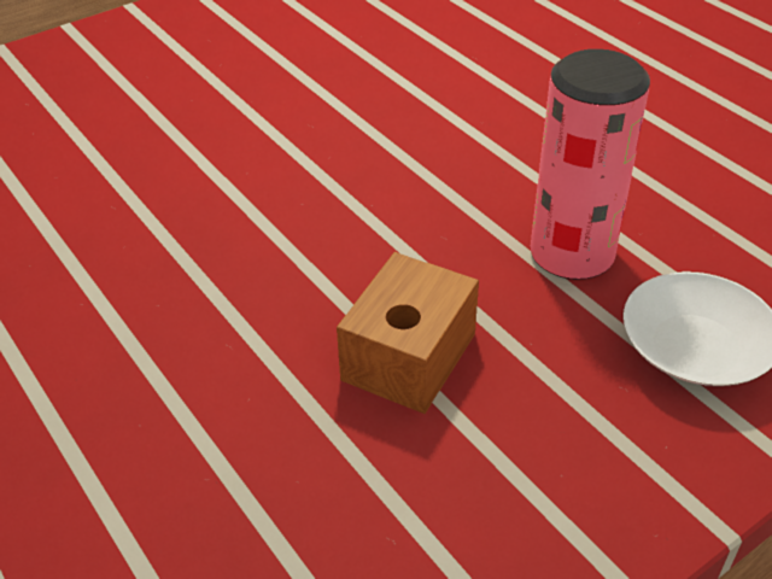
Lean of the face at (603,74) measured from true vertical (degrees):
90 degrees
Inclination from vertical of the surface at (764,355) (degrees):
48 degrees
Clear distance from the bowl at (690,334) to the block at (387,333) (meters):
0.082 m
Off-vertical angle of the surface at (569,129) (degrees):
0 degrees
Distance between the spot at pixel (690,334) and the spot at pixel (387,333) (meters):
0.180 m
